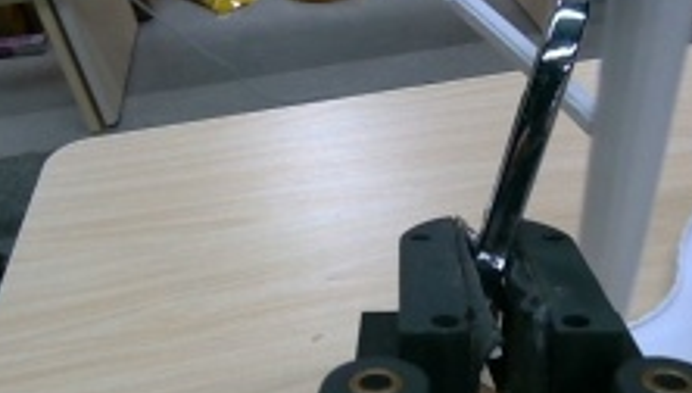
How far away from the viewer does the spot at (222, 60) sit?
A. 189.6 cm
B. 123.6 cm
A
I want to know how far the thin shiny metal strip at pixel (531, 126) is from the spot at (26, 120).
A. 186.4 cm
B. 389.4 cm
A
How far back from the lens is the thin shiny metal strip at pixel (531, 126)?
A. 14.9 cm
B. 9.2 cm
B
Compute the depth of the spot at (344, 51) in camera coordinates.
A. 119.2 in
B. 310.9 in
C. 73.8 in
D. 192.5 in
C
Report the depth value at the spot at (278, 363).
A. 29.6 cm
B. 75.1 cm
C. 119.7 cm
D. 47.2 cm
A
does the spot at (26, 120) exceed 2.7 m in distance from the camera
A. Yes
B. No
B
